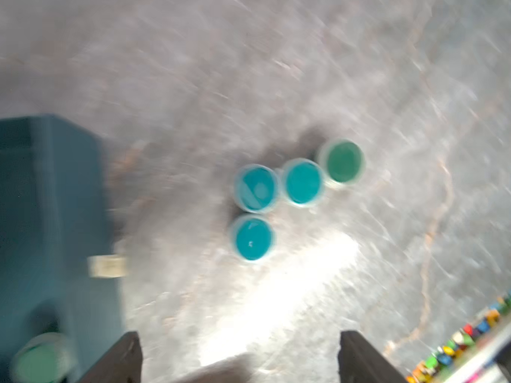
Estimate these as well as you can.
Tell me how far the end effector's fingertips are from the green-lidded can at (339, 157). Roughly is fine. about 14cm
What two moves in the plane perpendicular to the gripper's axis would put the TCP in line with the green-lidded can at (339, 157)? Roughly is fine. right by 8cm, then up by 3cm
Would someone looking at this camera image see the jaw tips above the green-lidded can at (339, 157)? no
